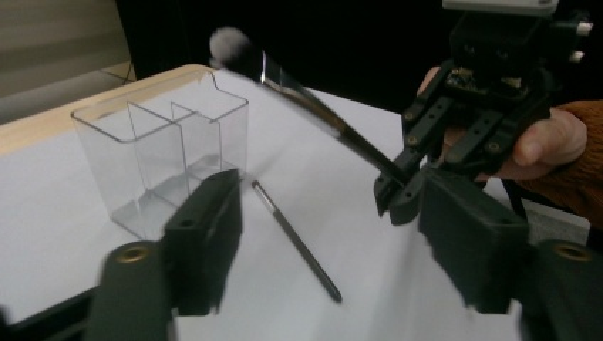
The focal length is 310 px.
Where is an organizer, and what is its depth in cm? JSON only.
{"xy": [162, 134], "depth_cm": 21.2}
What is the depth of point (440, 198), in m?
0.09
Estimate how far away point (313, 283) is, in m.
0.24
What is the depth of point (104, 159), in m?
0.21
